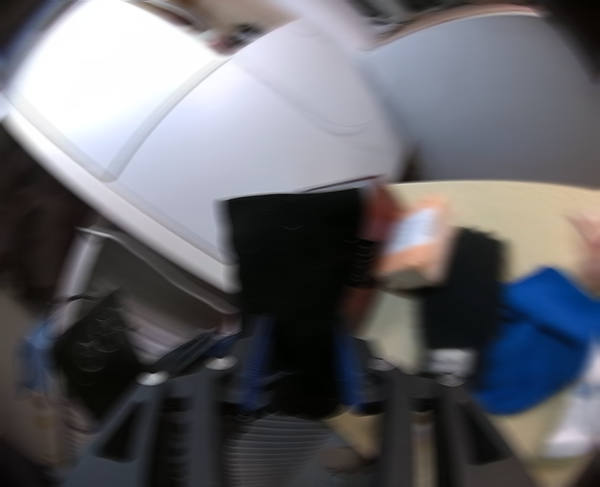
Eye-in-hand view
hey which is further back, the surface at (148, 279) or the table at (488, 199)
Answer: The surface at (148, 279).
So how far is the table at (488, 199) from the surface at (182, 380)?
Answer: 37.6 centimetres.
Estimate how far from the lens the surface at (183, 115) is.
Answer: 28.9 centimetres.
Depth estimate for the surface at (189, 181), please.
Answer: 32.3 centimetres.
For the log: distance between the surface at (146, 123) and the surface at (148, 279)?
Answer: 31.4 centimetres.
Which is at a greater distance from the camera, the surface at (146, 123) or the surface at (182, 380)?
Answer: The surface at (146, 123).
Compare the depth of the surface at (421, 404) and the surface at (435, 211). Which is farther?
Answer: The surface at (435, 211).
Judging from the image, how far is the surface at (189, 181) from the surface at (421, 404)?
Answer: 38.2 centimetres.
